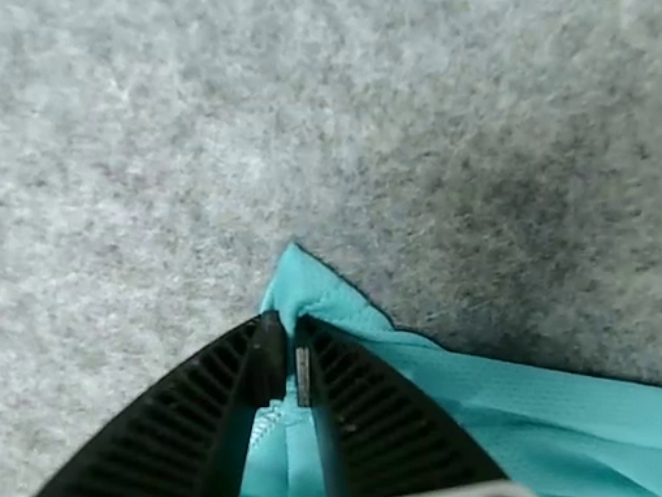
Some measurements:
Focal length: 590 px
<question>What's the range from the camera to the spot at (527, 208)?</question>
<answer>11.8 cm</answer>
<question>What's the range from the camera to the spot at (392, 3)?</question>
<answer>10.0 cm</answer>
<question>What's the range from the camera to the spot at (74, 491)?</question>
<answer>8.2 cm</answer>
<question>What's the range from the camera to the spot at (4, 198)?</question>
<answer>11.5 cm</answer>
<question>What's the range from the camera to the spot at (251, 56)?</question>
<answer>10.4 cm</answer>
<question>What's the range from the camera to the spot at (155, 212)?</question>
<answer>11.8 cm</answer>
